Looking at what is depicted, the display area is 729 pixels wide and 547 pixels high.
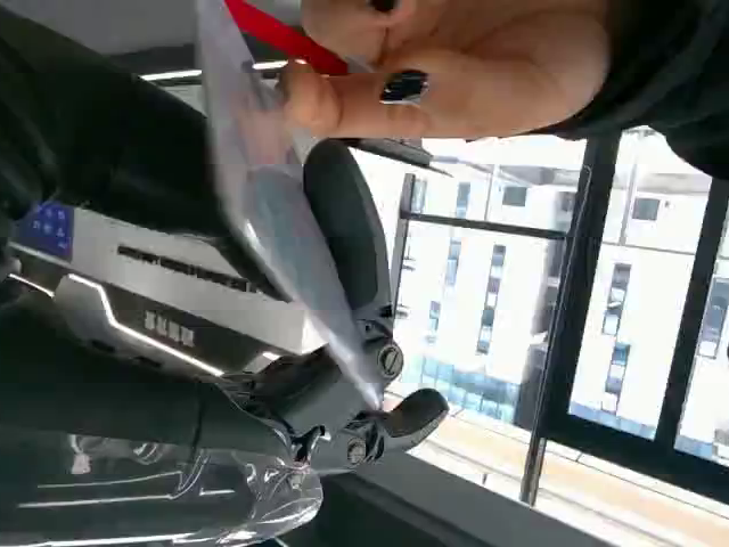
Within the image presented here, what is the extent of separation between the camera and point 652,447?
3.049 m

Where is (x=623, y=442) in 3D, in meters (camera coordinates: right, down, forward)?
(1.647, 1.077, 3.129)

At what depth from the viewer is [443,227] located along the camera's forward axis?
4.360 metres

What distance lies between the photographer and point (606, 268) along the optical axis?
3.355 m

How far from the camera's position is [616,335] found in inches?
129.62

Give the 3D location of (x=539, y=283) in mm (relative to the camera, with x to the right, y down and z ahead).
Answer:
(1361, 76, 3861)

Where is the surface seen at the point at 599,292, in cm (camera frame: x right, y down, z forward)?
(160.0, 12.8, 336.8)

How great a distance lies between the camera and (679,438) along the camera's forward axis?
302.9 centimetres

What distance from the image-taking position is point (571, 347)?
332.7 cm

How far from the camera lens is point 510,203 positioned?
4.032 m

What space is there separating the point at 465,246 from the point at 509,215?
1.481ft

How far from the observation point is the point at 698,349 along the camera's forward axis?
3018 mm

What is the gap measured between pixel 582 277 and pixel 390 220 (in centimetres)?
167.8

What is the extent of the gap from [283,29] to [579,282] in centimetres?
283.7

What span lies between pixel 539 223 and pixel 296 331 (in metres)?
2.057

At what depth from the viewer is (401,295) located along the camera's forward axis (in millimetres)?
4559

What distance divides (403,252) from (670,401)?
2365 mm
